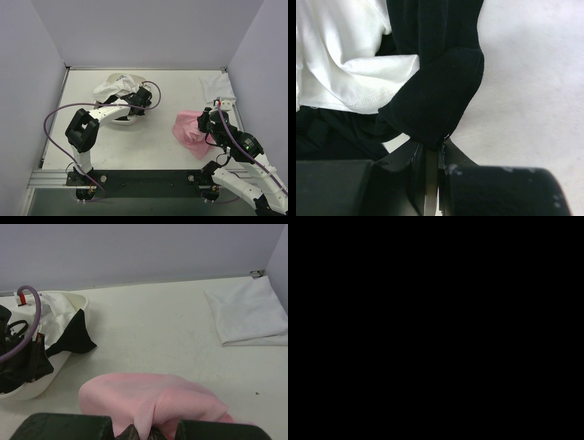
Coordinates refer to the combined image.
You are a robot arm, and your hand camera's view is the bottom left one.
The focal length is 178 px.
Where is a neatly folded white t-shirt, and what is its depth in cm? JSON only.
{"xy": [247, 311], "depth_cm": 44.4}
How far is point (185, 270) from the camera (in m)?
0.567
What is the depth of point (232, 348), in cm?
41.3
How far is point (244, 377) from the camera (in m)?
0.379
